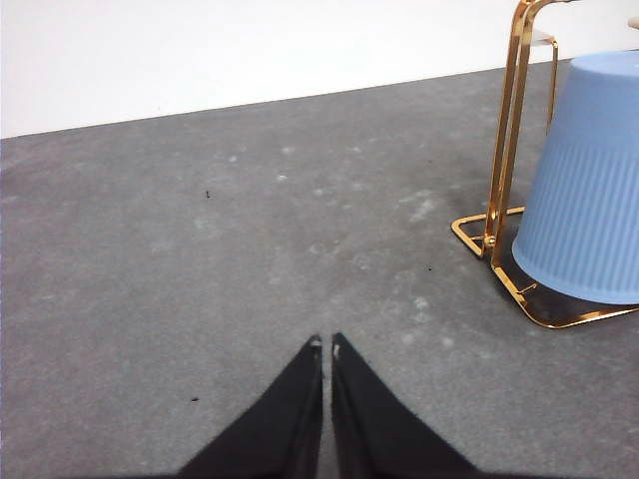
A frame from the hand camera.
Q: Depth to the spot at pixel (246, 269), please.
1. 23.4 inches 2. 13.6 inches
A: 2.
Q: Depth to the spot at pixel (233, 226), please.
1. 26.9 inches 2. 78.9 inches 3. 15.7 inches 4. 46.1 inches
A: 3.
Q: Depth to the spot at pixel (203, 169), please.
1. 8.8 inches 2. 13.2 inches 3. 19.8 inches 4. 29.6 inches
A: 3.
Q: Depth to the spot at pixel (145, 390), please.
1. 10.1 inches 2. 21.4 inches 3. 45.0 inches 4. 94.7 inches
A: 1.
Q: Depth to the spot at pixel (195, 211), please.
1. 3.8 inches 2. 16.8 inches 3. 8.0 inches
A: 2.
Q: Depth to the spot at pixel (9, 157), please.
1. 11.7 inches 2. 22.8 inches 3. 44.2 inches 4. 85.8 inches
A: 2.
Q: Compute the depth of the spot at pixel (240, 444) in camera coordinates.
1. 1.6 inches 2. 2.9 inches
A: 2.
